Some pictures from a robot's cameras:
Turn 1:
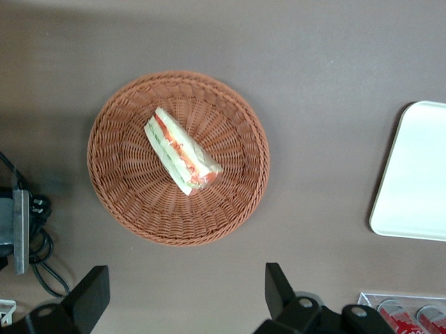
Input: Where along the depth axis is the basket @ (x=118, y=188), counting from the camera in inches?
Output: 19
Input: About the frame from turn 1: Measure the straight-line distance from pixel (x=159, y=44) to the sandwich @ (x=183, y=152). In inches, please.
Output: 8
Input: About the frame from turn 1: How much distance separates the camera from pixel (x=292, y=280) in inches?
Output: 23
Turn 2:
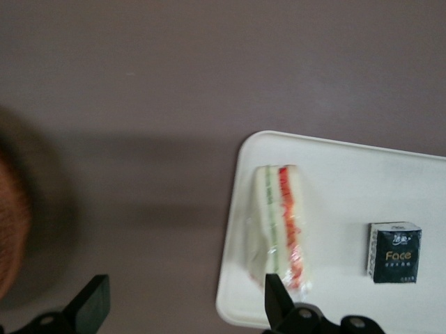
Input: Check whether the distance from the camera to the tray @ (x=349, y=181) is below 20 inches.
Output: Yep
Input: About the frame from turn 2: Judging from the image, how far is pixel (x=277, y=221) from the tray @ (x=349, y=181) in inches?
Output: 4
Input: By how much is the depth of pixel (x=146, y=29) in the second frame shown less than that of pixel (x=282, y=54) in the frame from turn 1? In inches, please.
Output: 5
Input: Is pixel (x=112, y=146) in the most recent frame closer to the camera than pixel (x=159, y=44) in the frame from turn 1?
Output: Yep
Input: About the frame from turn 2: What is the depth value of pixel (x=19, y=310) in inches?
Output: 15
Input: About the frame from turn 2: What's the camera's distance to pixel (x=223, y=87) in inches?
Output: 13
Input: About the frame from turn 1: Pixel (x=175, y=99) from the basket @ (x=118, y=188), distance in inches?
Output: 7
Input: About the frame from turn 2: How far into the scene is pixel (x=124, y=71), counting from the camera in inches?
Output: 13
